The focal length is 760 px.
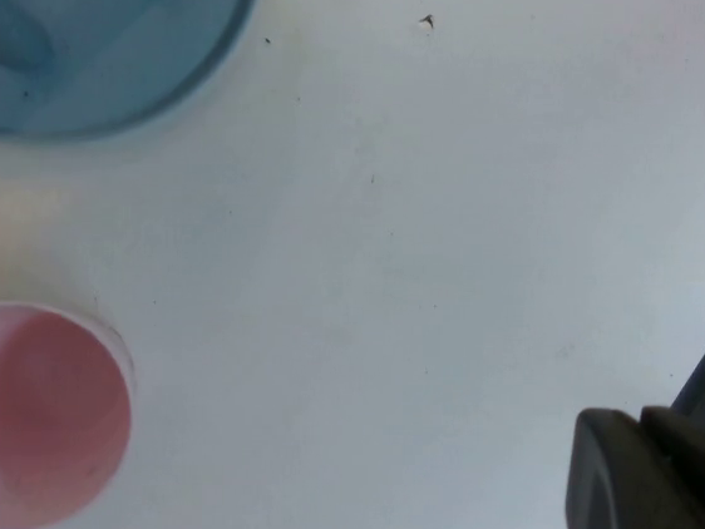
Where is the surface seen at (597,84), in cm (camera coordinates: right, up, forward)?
(12.0, 8.8, 37.8)

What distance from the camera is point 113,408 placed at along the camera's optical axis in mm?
335

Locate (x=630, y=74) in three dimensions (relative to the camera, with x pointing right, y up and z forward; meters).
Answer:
(0.137, 0.094, 0.380)

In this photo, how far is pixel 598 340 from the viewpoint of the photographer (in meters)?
0.377

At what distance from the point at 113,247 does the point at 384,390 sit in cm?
14.2

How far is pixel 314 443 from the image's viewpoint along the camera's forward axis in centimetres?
35.4

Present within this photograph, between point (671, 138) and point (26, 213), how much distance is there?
0.309 metres

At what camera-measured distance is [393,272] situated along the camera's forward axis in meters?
0.361

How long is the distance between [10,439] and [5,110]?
142 mm

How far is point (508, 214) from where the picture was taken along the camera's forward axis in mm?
370

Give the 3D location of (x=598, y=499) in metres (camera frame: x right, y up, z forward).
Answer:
(0.031, -0.030, 0.097)

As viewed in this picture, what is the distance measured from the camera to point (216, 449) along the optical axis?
34.8 cm

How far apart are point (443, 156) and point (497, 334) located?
0.296 feet

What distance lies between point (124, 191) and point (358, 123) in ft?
0.369

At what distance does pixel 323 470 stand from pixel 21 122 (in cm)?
20.8

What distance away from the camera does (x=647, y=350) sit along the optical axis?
381mm

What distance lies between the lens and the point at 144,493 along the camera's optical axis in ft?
1.123

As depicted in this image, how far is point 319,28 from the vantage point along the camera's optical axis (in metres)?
0.358
